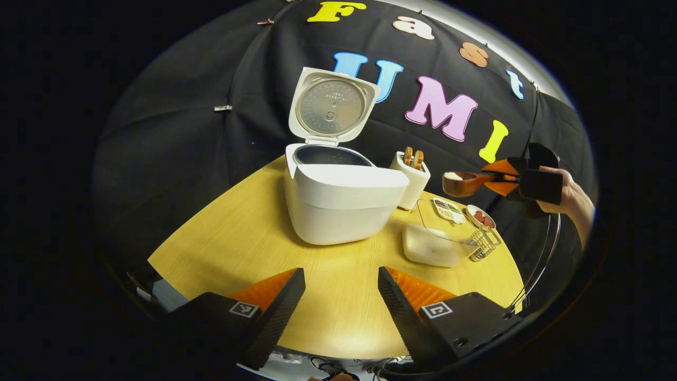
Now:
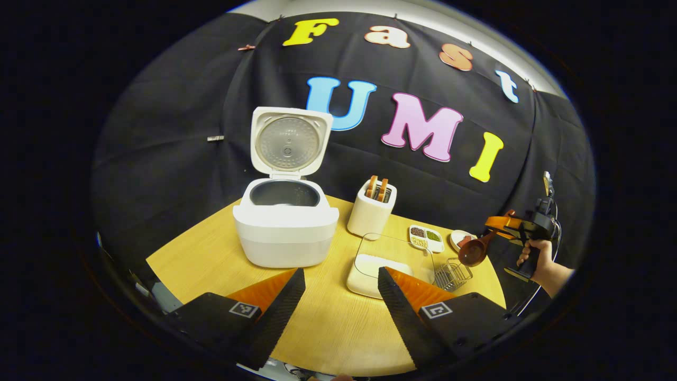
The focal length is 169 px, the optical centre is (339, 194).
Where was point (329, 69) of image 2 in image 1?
[357, 46]
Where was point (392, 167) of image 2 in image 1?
[413, 142]
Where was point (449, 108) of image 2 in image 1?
[466, 96]
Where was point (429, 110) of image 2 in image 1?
[450, 95]
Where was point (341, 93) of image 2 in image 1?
[368, 70]
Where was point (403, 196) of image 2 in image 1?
hidden
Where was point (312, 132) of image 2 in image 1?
[359, 98]
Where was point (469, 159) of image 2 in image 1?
[480, 141]
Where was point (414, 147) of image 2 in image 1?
[435, 125]
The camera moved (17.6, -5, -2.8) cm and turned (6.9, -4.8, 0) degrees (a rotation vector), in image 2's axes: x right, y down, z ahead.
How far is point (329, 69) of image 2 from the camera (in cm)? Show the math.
In image 1: (357, 46)
Lens distortion: too large to triangulate
Estimated depth ≈ 61.0 cm
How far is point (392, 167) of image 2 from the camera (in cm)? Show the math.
In image 1: (413, 142)
Lens distortion: too large to triangulate
Estimated depth ≈ 74.9 cm
